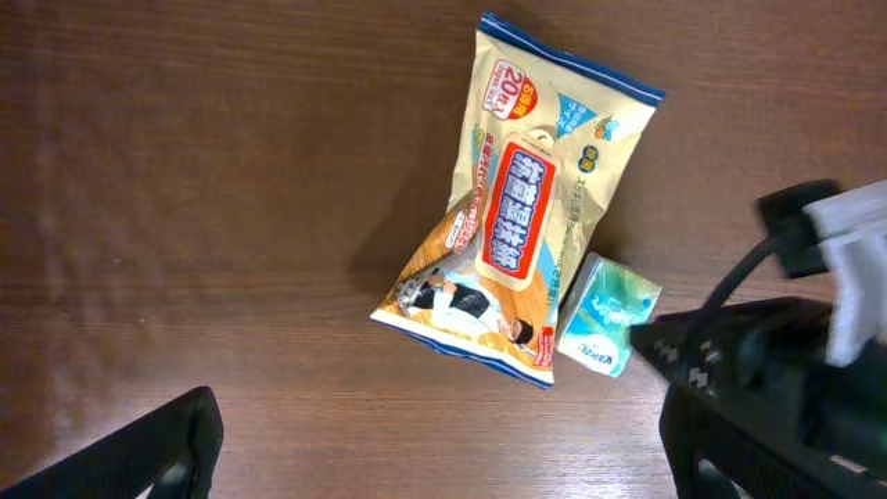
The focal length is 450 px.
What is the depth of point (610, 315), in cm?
32.0
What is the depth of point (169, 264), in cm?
31.6
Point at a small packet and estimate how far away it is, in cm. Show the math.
Pixel: (611, 302)
Opposite edges: (582, 363), (626, 268)
Span in pixels = √((626 − 582)² + (363 − 268)²) = 105 px
Real span ≈ 7.5 cm
Depth = focal length × real span ÷ span in pixels = 450 × 7.5 ÷ 105 = 32.1 cm
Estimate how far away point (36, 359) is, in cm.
31.4
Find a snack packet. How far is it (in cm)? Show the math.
Pixel: (559, 112)
Opposite edges: (456, 355), (573, 55)
Span in pixels = √((573 − 456)² + (355 − 55)²) = 322 px
Real span ≈ 22.0 cm
Depth = focal length × real span ÷ span in pixels = 450 × 22.0 ÷ 322 = 30.7 cm
